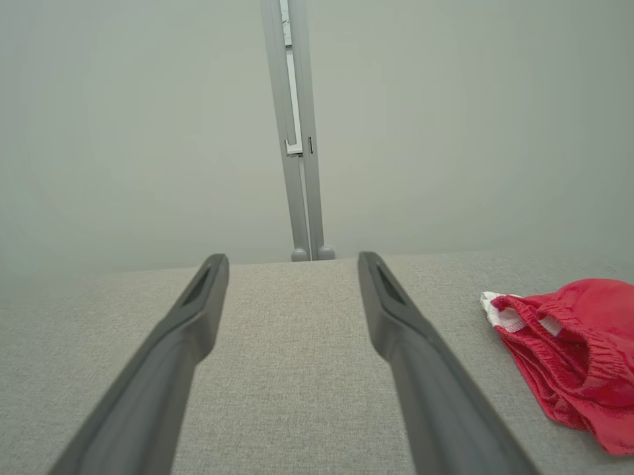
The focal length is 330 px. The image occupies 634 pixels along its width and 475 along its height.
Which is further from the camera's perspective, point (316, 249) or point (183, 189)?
point (316, 249)

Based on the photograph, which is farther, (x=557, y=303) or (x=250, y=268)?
(x=250, y=268)

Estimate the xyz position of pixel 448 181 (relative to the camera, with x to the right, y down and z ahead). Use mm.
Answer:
(282, -122, 736)

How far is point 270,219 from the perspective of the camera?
30.56 inches

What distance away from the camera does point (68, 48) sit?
61.2 cm

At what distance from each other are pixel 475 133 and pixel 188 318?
74.4cm

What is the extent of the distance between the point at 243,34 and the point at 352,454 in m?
0.690

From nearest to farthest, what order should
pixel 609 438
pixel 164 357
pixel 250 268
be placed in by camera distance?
pixel 164 357
pixel 609 438
pixel 250 268

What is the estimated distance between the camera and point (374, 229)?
0.790 meters

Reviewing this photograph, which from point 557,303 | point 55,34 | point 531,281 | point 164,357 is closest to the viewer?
point 164,357

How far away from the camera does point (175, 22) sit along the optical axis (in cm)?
60.1

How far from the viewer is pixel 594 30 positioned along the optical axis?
61.0 centimetres

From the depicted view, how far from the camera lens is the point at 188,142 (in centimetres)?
69.7

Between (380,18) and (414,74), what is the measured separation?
0.397ft

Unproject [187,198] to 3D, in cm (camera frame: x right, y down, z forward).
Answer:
(-31.1, -9.4, 75.2)

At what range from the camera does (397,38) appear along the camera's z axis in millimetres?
622

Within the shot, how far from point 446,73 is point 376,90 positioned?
13.3cm

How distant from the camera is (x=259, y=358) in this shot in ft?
1.018

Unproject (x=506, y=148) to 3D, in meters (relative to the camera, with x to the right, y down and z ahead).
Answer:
(0.387, -0.182, 0.705)

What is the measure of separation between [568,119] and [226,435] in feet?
2.647

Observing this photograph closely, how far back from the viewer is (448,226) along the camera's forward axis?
0.782m

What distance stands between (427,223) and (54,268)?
1.004 meters

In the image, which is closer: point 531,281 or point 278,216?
point 531,281
